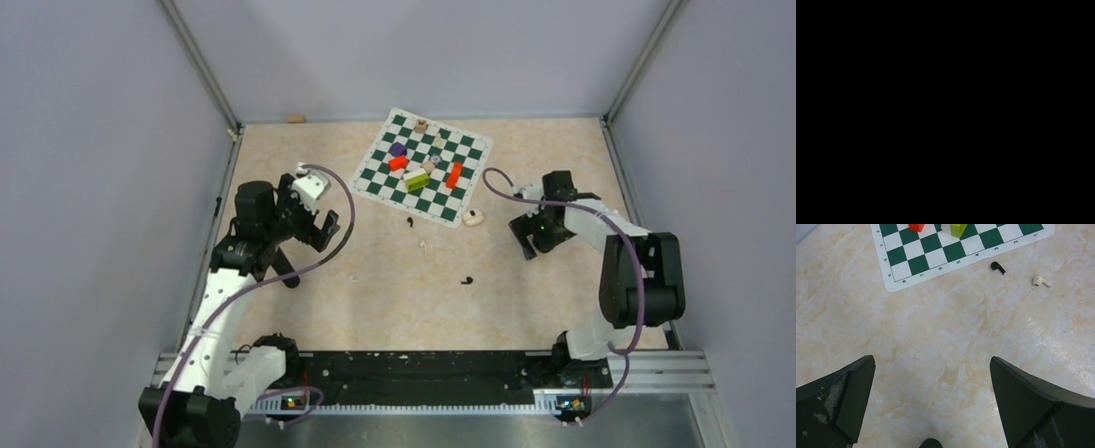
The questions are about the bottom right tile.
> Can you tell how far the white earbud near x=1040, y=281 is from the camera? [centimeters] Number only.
35.5
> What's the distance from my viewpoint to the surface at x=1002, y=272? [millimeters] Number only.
373
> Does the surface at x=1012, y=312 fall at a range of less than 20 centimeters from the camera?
no
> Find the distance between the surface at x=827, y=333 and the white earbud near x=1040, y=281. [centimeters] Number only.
41.4
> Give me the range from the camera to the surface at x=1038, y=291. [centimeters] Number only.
36.3
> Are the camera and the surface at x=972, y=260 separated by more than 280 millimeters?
yes
